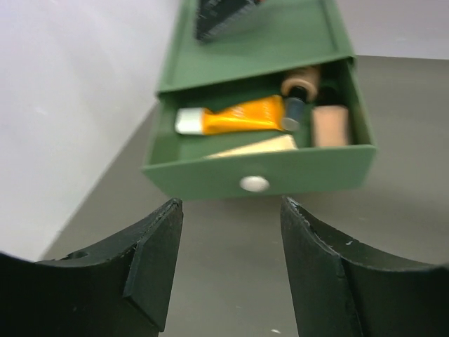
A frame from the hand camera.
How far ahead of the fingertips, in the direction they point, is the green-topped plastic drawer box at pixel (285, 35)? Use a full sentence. The remaining forward travel before the fingers are even with the green-topped plastic drawer box at pixel (285, 35) is 198 millimeters.
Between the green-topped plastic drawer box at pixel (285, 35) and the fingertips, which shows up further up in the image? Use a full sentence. In the image, the green-topped plastic drawer box at pixel (285, 35) appears further up.
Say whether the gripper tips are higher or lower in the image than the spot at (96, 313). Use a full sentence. In the image, the gripper tips appear higher than the spot at (96, 313).
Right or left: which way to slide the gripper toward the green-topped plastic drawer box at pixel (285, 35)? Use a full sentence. Compared with the jaws, the green-topped plastic drawer box at pixel (285, 35) is off to the right.
